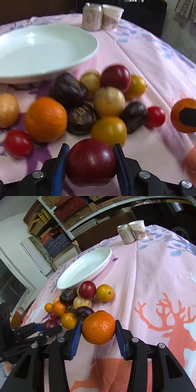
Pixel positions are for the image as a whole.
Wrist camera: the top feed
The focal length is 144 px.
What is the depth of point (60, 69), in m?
0.187
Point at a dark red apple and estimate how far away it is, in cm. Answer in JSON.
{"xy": [91, 162], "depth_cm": 9.0}
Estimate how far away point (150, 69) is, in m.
0.277
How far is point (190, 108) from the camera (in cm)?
12.7
